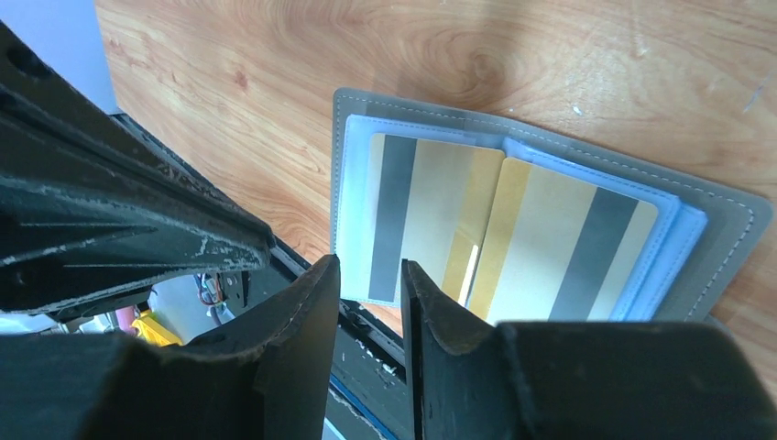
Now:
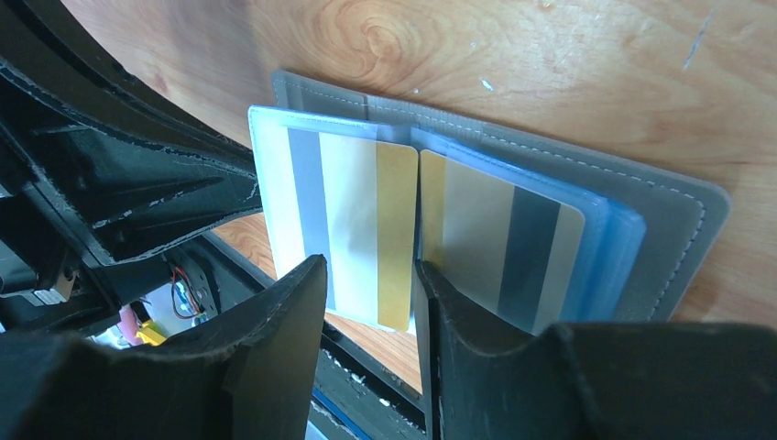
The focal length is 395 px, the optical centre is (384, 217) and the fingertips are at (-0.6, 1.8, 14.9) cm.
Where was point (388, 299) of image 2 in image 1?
[449, 285]
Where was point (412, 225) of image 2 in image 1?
[482, 219]
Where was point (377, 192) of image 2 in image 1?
[463, 189]
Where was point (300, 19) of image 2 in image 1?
[410, 41]
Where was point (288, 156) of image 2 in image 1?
[379, 158]
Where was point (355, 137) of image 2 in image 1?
[453, 142]
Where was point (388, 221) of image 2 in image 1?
[466, 216]
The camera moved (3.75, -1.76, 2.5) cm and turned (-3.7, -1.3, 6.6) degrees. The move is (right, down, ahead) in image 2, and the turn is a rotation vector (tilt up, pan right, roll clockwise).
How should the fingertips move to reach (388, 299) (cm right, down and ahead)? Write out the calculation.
Match in image 1: (449, 285)
Lens distortion: small
Corrected for the turn = (449, 285) rotated by (3.7, 1.3, -6.6) degrees = (464, 251)
Parallax in x = 464 - 388 = 76 px
Pixels from centre = 464 - 384 = 80 px
Depth = (focal length * move right - pixels from centre * move ahead) / parallax = (395 * 3.75 - 80 * 2.5) / 76 = (1481.25 - 200) / 76 = 1281.25 / 76 = 16.9 cm
Right of the camera = (x - centre x) * depth / focal length = (388 - 384) * 16.9 / 395 = 0.2 cm
Down from the camera = (y - centre y) * depth / focal length = (299 - 217) * 16.9 / 395 = 3.5 cm
From the fingertips = (right, down, depth) - fingertips = (0.2, 3.5, 16.9) - (-0.6, 1.8, 14.9) = (0.8, 1.7, 2.0) cm
Would closing now pinch that exact spot? no
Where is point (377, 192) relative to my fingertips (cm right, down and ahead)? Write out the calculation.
Match in image 1: (463, 189)
Lens distortion: small
Corrected for the turn = (463, 189) rotated by (3.7, 1.3, -6.6) degrees = (468, 154)
Parallax in x = 468 - 377 = 91 px
Pixels from centre = 468 - 384 = 84 px
Depth = (focal length * move right - pixels from centre * move ahead) / parallax = (395 * 3.75 - 84 * 2.5) / 91 = (1481.25 - 210) / 91 = 1271.25 / 91 = 14.0 cm
Right of the camera = (x - centre x) * depth / focal length = (377 - 384) * 14.0 / 395 = -0.2 cm
Down from the camera = (y - centre y) * depth / focal length = (192 - 217) * 14.0 / 395 = -0.9 cm
From the fingertips = (right, down, depth) - fingertips = (-0.2, -0.9, 14.0) - (-0.6, 1.8, 14.9) = (0.4, -2.7, -0.9) cm
Would closing now pinch that exact spot? no
